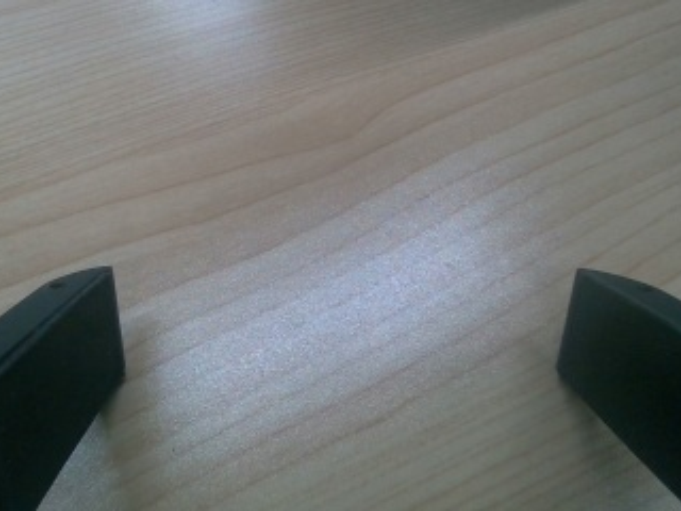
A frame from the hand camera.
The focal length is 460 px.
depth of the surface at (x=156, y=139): 12.1 centimeters
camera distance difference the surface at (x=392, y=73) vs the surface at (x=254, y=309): 3.5 centimeters
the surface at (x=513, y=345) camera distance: 10.5 centimeters
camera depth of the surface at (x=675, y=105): 14.1 centimeters
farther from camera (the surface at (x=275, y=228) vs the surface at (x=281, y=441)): The surface at (x=275, y=228)
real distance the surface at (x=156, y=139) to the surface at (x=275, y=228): 4.3 centimeters
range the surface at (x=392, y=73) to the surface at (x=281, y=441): 10.6 centimeters
